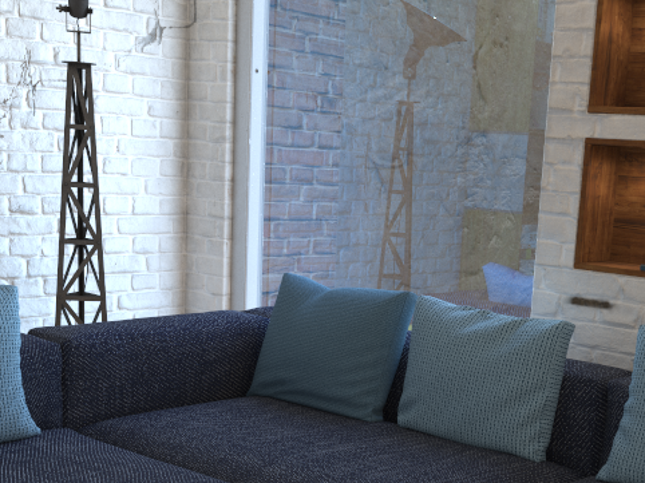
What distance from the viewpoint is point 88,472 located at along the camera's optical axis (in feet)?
8.95

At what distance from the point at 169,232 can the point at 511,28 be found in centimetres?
167

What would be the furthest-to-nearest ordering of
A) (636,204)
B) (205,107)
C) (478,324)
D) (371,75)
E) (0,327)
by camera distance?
1. (205,107)
2. (371,75)
3. (636,204)
4. (478,324)
5. (0,327)

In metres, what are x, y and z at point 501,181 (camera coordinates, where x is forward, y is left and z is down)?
(3.89, -0.59, -0.20)

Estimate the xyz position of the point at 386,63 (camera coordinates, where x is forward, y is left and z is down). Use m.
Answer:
(4.23, -0.23, -0.61)

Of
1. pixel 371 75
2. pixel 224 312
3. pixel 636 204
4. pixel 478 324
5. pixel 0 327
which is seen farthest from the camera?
pixel 371 75

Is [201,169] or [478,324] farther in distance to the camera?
[201,169]

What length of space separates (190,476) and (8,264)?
1796mm

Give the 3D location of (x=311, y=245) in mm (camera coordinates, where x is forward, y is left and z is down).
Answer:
(4508, 40, 20)

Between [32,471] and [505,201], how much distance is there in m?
1.84

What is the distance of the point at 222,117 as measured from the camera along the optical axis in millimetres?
4681

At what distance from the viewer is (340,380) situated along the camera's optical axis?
343 cm

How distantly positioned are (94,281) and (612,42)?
2.18 metres

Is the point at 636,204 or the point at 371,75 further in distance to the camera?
the point at 371,75

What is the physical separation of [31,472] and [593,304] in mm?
1619

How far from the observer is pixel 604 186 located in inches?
135

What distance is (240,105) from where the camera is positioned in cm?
466

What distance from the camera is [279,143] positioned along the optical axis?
4612mm

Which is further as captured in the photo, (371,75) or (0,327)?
(371,75)

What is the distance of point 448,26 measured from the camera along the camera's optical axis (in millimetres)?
4033

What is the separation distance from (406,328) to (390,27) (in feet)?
4.09

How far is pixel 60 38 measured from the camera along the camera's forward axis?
14.5 feet

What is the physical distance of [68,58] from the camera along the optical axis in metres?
4.43
